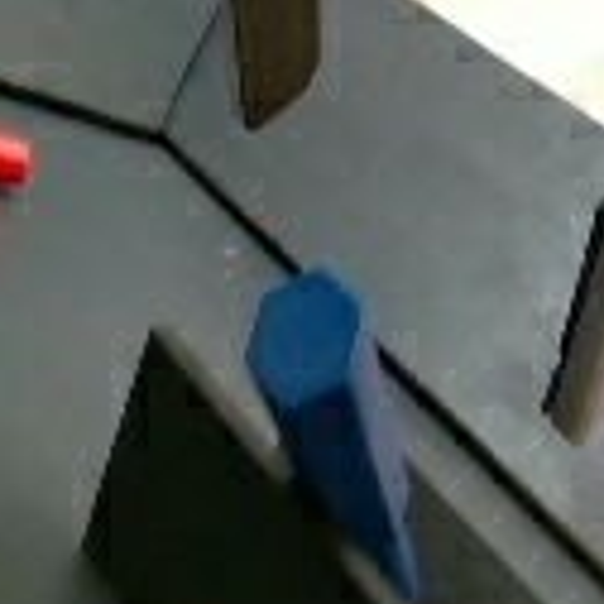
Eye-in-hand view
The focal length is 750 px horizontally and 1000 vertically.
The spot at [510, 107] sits 19.3 in from the camera.
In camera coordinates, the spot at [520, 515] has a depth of 13.9 in.
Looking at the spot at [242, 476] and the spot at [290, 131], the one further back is the spot at [290, 131].
